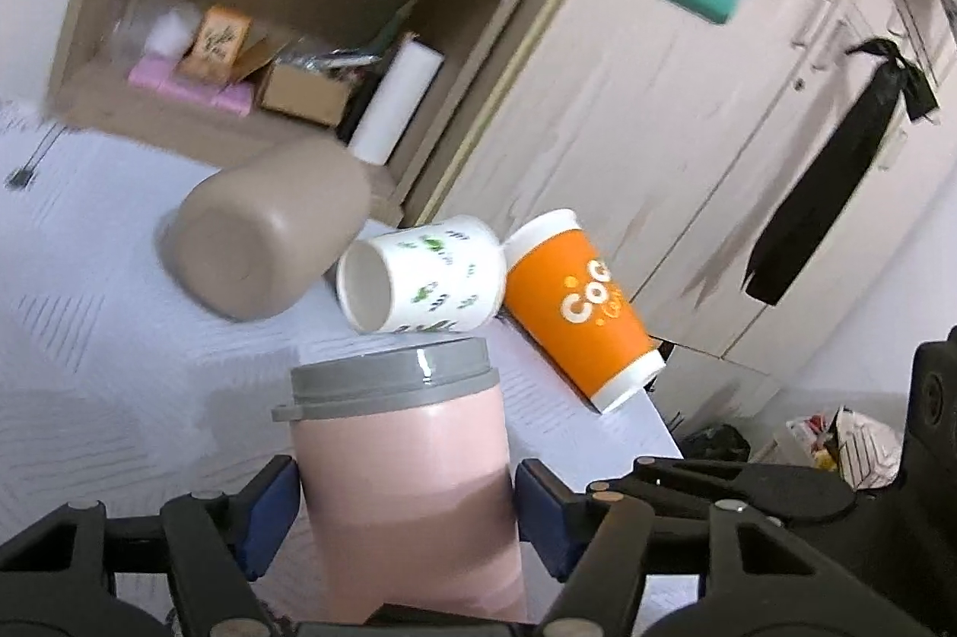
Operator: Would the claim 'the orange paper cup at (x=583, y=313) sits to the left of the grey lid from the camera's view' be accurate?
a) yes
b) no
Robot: b
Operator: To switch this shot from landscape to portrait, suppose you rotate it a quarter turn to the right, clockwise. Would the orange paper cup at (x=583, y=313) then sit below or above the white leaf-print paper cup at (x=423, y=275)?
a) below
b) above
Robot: a
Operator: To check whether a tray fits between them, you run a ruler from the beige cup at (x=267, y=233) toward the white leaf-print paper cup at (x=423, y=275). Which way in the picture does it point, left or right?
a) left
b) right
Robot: b
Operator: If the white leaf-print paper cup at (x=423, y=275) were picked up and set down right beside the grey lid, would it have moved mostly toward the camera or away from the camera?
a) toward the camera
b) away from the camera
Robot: a
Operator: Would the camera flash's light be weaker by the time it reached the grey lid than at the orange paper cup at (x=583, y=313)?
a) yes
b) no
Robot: b
